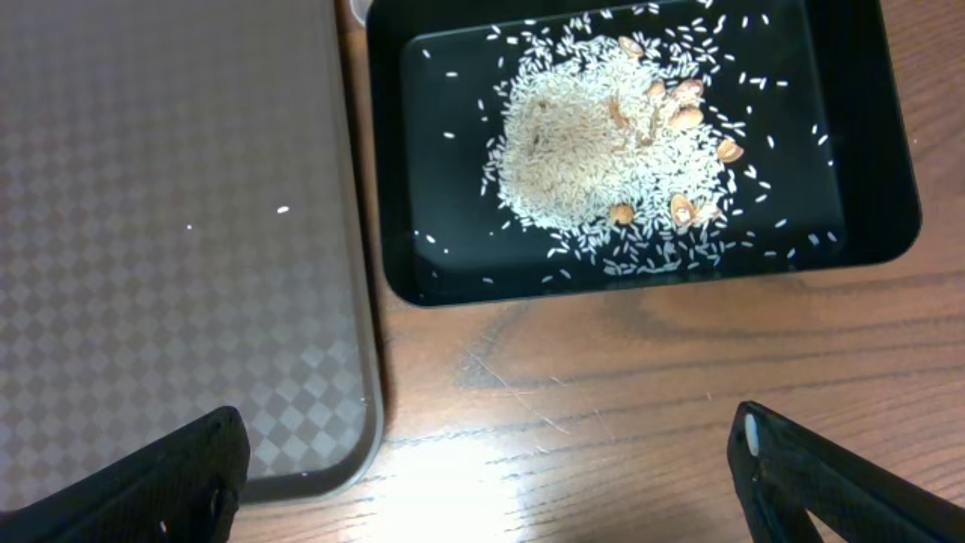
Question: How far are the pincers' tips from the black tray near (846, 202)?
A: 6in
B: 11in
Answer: B

